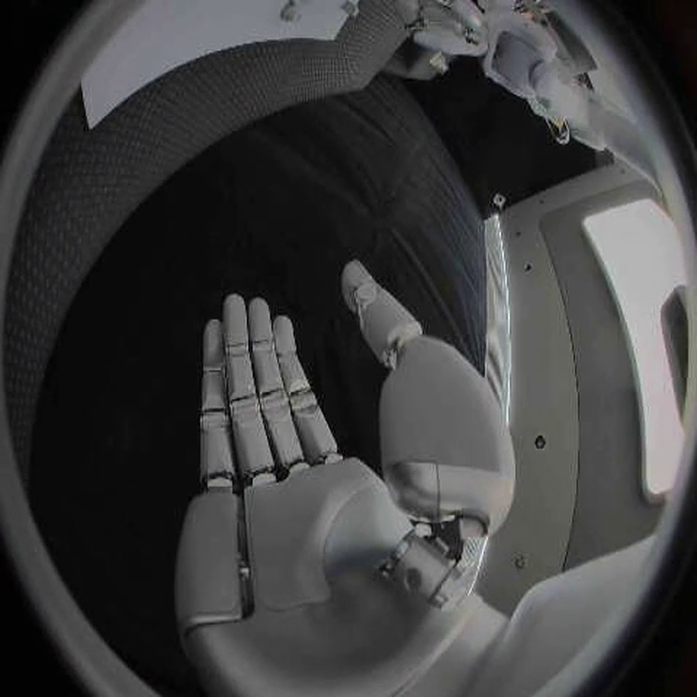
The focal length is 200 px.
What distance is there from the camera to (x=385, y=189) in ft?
3.03

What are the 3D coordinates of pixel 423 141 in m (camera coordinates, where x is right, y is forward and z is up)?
(0.741, 1.330, 1.528)

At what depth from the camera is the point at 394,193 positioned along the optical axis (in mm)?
962

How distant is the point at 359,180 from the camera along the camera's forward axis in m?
0.81

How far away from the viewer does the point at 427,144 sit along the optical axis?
4.513 ft

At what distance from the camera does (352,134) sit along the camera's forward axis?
2.702ft

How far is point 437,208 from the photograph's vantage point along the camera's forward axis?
4.122 ft

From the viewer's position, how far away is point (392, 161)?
99.8 centimetres

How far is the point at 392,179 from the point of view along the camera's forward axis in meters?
0.98

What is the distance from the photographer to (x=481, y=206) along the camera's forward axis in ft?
6.99
